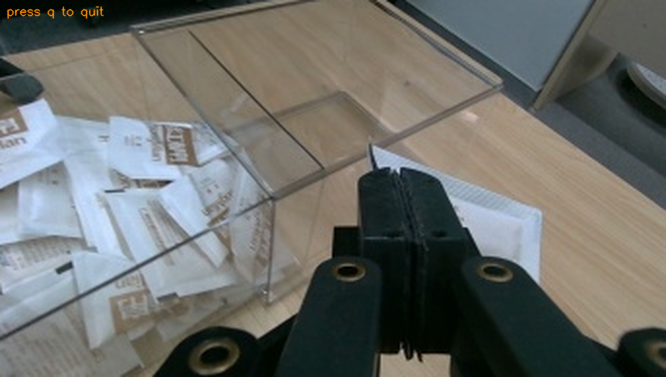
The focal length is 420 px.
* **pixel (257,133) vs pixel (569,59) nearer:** pixel (257,133)
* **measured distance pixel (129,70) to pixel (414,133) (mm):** 182
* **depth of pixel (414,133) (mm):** 236
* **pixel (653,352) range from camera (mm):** 52
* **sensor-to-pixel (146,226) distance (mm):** 219
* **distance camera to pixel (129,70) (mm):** 269
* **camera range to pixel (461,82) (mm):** 302
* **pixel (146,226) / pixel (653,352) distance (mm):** 215
